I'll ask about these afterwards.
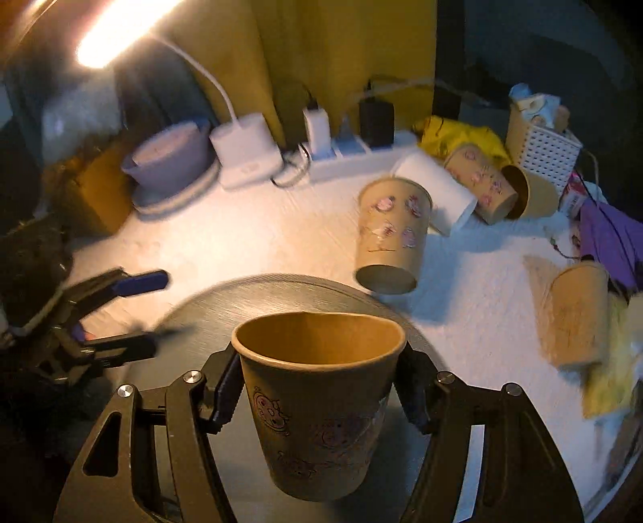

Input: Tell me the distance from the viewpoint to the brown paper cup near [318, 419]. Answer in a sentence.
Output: The depth is 7.0 cm.
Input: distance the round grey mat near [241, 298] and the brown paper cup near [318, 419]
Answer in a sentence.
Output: I'd say 17.6 cm.
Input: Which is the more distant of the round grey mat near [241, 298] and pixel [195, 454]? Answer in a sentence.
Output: It's the round grey mat near [241, 298].
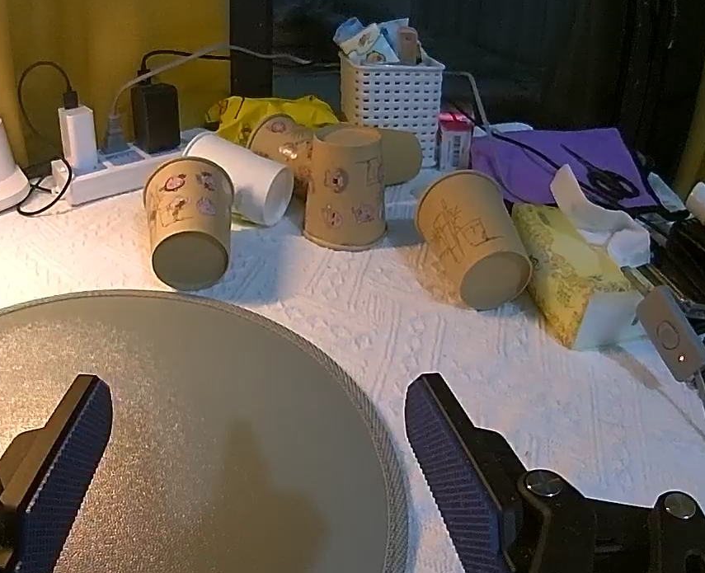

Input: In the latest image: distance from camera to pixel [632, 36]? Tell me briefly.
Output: About 83.7 cm.
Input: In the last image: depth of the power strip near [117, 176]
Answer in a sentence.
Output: The depth is 45.0 cm.
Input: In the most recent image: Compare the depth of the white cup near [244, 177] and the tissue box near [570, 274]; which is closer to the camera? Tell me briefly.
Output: the tissue box
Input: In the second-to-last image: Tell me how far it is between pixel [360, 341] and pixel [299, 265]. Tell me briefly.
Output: Estimated: 13.9 cm.
